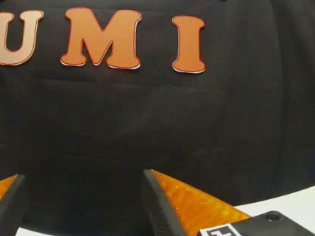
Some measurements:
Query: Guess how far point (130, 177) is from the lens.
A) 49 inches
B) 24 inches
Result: A
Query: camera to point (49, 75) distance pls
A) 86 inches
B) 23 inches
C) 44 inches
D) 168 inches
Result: C
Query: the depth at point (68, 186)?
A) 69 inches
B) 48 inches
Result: B
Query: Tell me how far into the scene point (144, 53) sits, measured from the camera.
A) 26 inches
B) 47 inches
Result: B
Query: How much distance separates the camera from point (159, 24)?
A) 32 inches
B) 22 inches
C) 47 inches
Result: C
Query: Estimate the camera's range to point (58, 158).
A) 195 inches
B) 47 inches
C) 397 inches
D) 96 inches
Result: B
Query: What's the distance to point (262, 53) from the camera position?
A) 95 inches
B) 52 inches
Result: B
